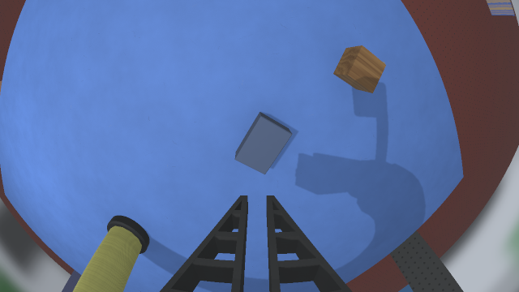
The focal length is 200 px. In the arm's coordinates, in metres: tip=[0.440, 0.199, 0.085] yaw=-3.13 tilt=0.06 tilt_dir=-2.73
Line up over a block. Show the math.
Block: pixel (263, 143)
Spot straight below the gripper: (252, 147)
Offset right in the image ≈ 0.012 m
Offset up in the image ≈ 0.004 m
Image right, in the arm's axes = (cos(yaw), sin(yaw)) = (cos(-3.13), sin(-3.13)) = (-1.000, -0.012)
Image up, in the arm's axes = (-sin(yaw), cos(yaw)) = (0.012, -1.000)
Move = offset right × image right + offset up × image up = 0.012 × (-1.000, -0.012) + 0.004 × (0.012, -1.000) = (-0.012, -0.004) m
Target = tip + move = (0.440, 0.199) + (-0.012, -0.004) = (0.428, 0.195) m
Distance to move = √((-0.012)² + (-0.004)²) = 0.013 m
Lined up to begin with (within 0.02 m)? 0.013 < 0.02, so yes
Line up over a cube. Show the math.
Cube: pixel (360, 68)
Spot straight below the gripper: (252, 147)
Offset right in the image ≈ 0.115 m
Offset up in the image ≈ 0.095 m
Image right, in the arm's axes = (cos(yaw), sin(yaw)) = (cos(-3.13), sin(-3.13)) = (-1.000, -0.012)
Image up, in the arm's axes = (-sin(yaw), cos(yaw)) = (0.012, -1.000)
Move = offset right × image right + offset up × image up = 0.115 × (-1.000, -0.012) + 0.095 × (0.012, -1.000) = (-0.114, -0.096) m
Target = tip + move = (0.440, 0.199) + (-0.114, -0.096) = (0.326, 0.103) m
Distance to move = √((-0.114)² + (-0.096)²) = 0.149 m
Lined up to begin with (within 0.02 m)? 0.149 ≥ 0.02, so no
